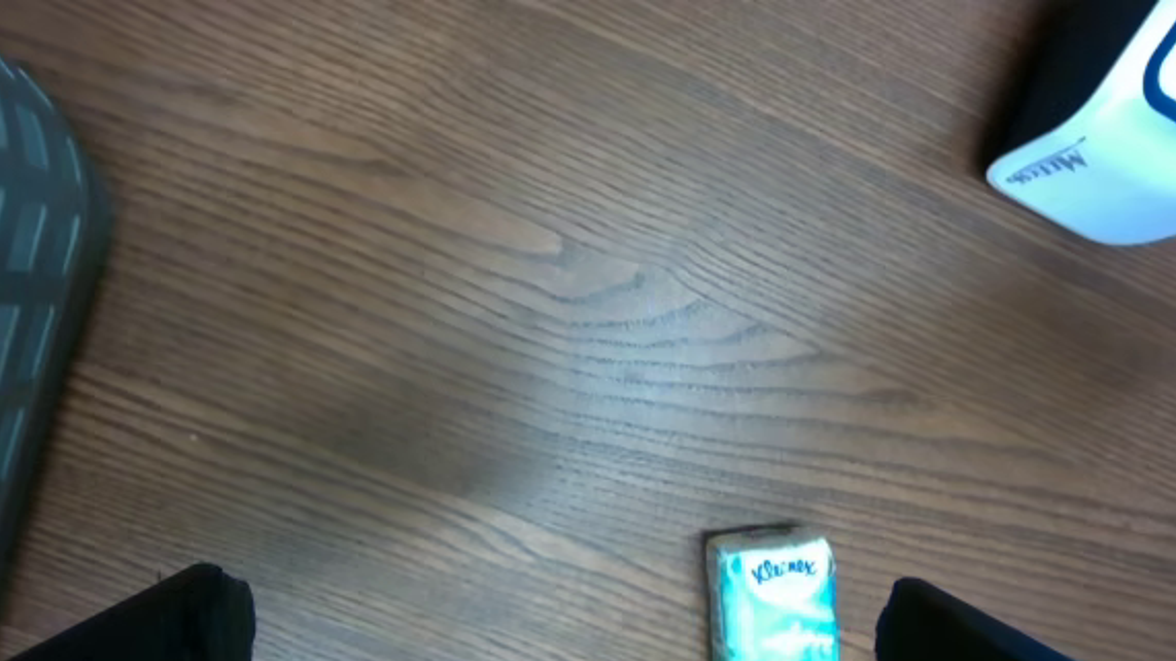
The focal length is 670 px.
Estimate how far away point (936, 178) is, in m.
0.315
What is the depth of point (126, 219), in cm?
26.7
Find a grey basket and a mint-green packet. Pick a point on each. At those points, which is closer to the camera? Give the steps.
Grey basket: pixel (1, 188), depth ≈ 18.1 cm
Mint-green packet: pixel (769, 565), depth ≈ 28.5 cm
Depths: 18.1 < 28.5
Closer to the camera: grey basket
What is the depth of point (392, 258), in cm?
28.3
